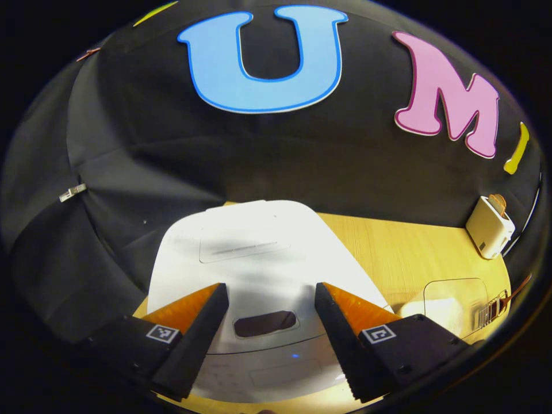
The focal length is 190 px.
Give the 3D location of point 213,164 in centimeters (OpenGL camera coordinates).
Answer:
(-16.5, 13.0, -45.8)

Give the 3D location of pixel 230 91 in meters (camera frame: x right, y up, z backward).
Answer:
(-0.085, 0.253, -0.282)

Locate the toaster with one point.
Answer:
(491, 233)

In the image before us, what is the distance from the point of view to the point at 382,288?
0.326m

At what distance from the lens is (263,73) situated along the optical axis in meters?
0.248

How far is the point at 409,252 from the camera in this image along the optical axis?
410mm

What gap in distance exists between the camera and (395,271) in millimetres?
362

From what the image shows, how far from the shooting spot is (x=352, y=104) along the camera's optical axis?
0.270 metres

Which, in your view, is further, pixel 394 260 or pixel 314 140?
pixel 394 260

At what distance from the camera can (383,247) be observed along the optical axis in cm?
43.7

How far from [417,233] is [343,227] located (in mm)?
273

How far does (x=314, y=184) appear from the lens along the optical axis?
1.505 feet

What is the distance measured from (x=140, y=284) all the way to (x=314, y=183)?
773 mm

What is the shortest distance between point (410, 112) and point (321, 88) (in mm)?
185

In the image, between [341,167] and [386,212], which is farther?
[386,212]

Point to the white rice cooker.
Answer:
(255, 259)

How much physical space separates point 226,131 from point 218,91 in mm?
109

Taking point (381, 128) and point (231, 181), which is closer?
point (381, 128)

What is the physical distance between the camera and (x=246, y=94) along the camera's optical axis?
0.934 ft
